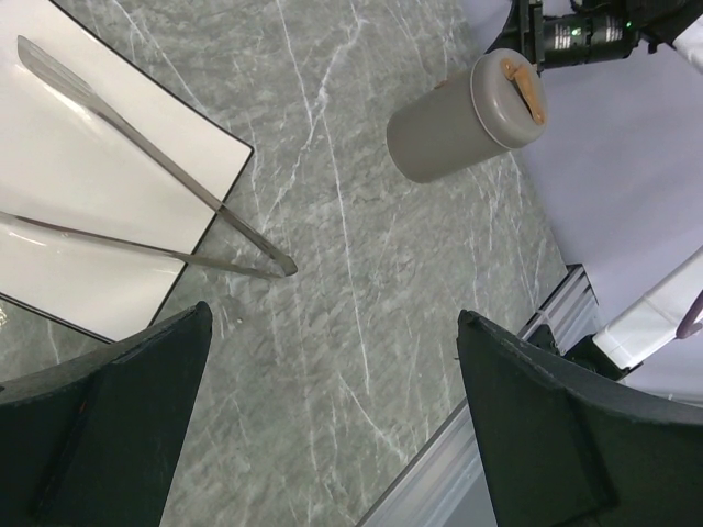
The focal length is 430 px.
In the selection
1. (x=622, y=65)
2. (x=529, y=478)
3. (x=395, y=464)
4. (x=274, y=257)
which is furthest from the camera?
(x=622, y=65)

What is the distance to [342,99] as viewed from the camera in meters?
0.526

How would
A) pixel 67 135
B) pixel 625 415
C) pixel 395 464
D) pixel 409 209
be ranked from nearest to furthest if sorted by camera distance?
1. pixel 625 415
2. pixel 67 135
3. pixel 395 464
4. pixel 409 209

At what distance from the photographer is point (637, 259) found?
2.467 ft

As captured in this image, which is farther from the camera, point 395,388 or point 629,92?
point 629,92

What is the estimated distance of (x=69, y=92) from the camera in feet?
1.113

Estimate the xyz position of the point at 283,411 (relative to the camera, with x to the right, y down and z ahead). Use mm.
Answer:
(-66, 144, 426)

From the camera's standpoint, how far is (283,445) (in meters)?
0.420

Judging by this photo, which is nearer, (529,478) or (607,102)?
(529,478)

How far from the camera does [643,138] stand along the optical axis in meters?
0.664

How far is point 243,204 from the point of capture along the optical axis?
1.412ft

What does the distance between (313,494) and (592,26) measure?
616mm

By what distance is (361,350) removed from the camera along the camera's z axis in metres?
0.491

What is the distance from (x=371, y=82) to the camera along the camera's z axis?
56.1 cm

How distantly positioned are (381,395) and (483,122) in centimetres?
32.4

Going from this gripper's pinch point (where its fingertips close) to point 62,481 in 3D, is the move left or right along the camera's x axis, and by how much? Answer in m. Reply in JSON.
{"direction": "left", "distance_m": 0.044}

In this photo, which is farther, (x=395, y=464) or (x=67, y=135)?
(x=395, y=464)

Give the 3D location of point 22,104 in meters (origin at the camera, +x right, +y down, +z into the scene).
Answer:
(-0.247, -0.122, 0.320)

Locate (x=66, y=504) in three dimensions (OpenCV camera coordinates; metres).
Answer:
(-0.051, 0.043, 0.076)

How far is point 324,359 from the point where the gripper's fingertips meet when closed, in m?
0.323

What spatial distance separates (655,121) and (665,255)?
0.226m

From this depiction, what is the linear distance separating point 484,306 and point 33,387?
613 millimetres

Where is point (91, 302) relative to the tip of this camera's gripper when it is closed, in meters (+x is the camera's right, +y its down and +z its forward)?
(-0.191, 0.010, 0.176)

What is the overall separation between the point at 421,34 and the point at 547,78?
9.50 inches

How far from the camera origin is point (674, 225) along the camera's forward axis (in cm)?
68.9

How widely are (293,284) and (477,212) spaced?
1.113ft

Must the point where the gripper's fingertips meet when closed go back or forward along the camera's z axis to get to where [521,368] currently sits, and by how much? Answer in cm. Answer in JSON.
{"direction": "back", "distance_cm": 5.5}
